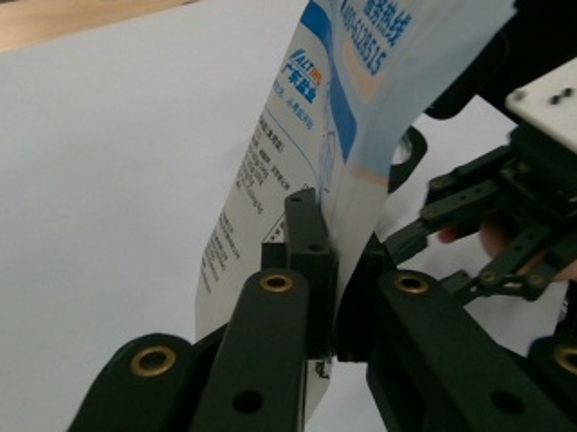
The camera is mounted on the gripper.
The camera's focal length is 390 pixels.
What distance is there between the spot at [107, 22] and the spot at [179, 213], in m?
0.250 m
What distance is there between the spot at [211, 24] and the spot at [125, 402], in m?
0.456 m
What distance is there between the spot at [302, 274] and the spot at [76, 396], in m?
0.195 m
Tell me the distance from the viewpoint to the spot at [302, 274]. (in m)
0.083 m
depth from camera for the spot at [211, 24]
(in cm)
43.4 cm
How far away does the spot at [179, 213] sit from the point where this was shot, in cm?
29.4 cm
